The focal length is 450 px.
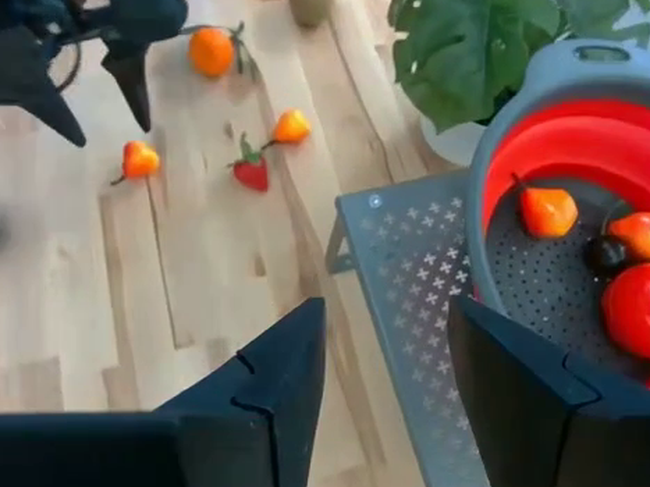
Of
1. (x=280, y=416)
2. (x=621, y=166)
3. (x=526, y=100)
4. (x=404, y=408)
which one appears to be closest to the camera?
(x=280, y=416)

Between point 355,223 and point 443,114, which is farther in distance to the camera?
point 443,114

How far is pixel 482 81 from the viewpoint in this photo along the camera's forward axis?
0.284 meters

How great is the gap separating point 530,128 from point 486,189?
1.89 inches

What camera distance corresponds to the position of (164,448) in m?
0.035

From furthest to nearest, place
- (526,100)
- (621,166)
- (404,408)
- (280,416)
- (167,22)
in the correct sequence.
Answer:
(167,22), (621,166), (404,408), (526,100), (280,416)

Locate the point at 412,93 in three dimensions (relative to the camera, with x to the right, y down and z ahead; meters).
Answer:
(0.062, -0.105, 0.315)

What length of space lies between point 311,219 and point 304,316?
13.41 inches

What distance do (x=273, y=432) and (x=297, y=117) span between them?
1.333 feet

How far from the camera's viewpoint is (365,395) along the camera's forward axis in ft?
1.247

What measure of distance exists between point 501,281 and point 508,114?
0.340 feet

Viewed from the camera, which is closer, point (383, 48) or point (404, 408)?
point (404, 408)

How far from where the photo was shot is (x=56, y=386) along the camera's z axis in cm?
36.7

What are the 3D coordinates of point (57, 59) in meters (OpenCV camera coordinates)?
(-0.270, -0.187, 0.474)

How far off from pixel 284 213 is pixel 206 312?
114 millimetres

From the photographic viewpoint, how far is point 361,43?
511 millimetres

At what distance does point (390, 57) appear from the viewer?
1.664 ft

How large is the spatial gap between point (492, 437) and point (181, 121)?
0.444 meters

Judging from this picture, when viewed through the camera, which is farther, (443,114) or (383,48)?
(383,48)

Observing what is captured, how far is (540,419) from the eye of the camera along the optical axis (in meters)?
0.064

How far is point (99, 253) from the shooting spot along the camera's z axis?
407 mm

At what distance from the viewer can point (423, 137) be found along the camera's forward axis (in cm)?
47.4

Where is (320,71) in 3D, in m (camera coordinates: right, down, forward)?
(-0.004, -0.186, 0.493)
